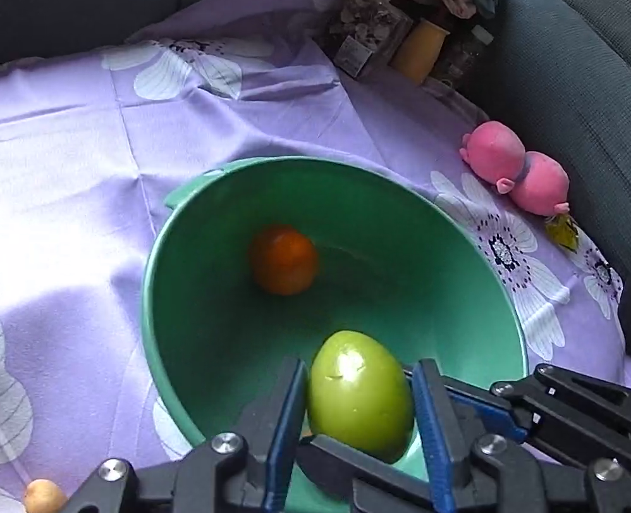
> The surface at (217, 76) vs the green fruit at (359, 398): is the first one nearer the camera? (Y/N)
N.
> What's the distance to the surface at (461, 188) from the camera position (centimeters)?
46.1 centimeters.
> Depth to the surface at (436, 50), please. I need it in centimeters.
58.9 centimeters.
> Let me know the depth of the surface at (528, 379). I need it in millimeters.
129 millimeters.
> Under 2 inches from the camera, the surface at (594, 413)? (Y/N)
N.
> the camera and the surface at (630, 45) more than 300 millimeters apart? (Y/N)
Y.
